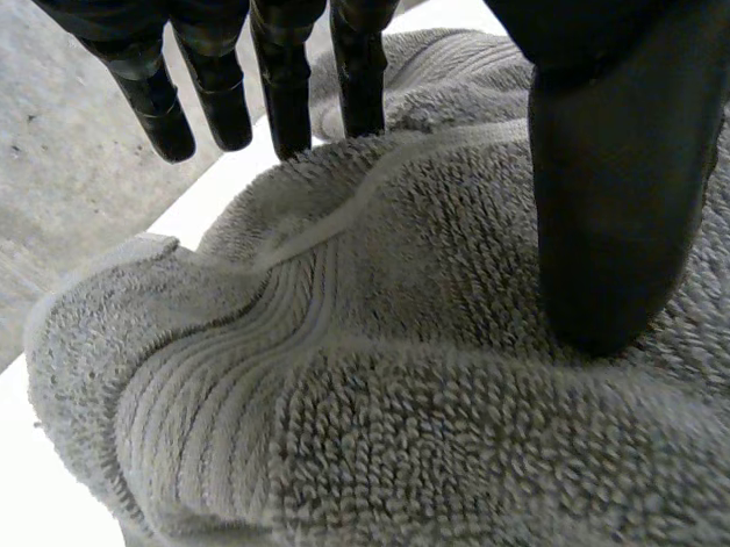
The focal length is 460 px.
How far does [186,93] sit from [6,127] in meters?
0.23

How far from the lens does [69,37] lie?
53.7 cm

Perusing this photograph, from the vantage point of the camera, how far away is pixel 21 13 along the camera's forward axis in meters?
0.50

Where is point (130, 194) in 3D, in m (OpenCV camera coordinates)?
(-0.295, -0.100, 0.575)

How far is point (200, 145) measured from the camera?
65.6 cm

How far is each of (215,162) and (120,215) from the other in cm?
16.5

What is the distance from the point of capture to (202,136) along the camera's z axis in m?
0.66

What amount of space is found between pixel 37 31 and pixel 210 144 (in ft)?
0.74

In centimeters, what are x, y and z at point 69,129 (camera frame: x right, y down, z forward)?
(-34.3, -16.7, 52.8)

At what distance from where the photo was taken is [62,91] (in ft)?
1.72

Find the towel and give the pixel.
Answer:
(379, 379)

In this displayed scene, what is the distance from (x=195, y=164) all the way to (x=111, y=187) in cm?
12.6

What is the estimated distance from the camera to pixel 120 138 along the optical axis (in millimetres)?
571

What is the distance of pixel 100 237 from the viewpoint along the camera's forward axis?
0.54 m

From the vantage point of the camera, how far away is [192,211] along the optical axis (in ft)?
1.77
